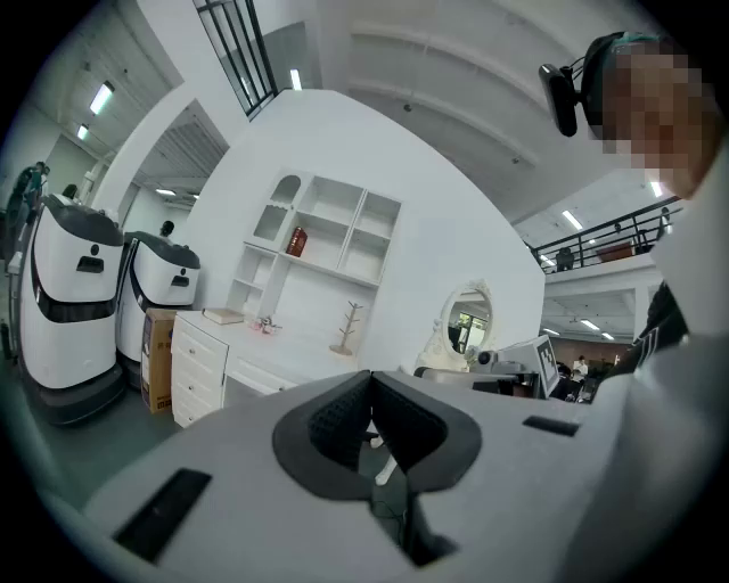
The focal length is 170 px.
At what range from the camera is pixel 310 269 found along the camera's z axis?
1290 millimetres

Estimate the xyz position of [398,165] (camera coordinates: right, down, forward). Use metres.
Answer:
(0.301, -1.189, 1.430)

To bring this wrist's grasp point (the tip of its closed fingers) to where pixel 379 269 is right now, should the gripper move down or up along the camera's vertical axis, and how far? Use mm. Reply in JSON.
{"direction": "up", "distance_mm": 208}

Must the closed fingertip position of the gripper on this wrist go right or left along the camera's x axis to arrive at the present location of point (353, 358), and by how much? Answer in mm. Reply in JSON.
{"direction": "left", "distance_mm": 93}

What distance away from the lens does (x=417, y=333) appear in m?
1.310

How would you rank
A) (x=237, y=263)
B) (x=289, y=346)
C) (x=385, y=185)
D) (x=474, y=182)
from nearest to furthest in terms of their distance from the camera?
(x=289, y=346) → (x=237, y=263) → (x=385, y=185) → (x=474, y=182)

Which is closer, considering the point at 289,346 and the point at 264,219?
the point at 289,346

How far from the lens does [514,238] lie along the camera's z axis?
1483mm

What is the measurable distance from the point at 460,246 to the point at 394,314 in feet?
2.823

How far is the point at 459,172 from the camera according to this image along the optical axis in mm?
1493

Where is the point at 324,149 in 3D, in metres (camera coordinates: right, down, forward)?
(-0.419, -1.372, 1.389)

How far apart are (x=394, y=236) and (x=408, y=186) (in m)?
0.699

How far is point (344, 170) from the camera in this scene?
1.382 m

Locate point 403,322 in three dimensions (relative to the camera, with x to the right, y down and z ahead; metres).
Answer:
(0.288, 0.263, 1.306)

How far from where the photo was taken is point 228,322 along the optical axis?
824 mm

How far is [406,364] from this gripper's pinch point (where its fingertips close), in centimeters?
132.6

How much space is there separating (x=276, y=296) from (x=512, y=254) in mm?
2241

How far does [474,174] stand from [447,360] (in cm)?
201.2

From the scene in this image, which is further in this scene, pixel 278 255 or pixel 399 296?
pixel 399 296

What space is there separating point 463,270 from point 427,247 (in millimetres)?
380

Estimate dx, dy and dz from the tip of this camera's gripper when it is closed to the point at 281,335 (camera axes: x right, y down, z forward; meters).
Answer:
(-0.561, 0.249, 0.925)

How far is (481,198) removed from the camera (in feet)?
4.865

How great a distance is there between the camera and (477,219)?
1.451m

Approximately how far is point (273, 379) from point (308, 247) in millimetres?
987

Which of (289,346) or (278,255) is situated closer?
(289,346)

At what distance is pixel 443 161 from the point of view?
1.490 m

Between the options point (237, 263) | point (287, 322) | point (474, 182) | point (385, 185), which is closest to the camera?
point (237, 263)
